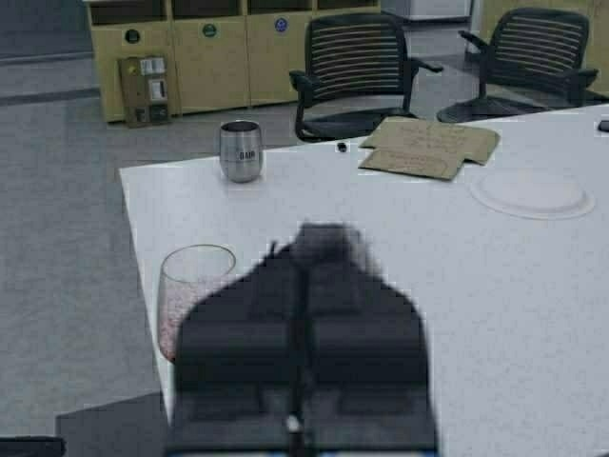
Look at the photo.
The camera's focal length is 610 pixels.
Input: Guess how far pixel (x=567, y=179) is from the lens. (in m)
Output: Around 1.119 m.
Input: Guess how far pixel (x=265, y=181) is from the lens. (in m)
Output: Around 1.132 m.
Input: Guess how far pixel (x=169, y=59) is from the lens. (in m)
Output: Around 3.835 m.
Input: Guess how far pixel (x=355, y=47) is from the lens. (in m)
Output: Around 2.231 m.
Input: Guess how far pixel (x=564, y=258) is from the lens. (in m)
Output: Around 0.883 m.
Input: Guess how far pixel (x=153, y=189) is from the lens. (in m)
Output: Around 1.105 m.
